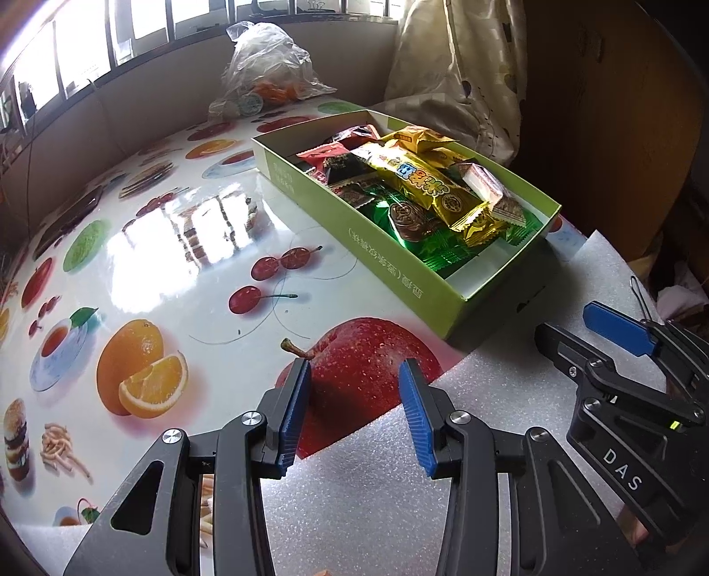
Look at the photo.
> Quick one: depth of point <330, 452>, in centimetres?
Point <330, 452> sits about 10.3 centimeters away.
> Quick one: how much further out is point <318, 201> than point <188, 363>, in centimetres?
4.4 centimeters.
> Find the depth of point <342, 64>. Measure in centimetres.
Around 50.9 centimeters.
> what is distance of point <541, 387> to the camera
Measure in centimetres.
Point <541, 387> sits about 11.6 centimeters away.
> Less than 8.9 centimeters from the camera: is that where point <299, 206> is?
No.
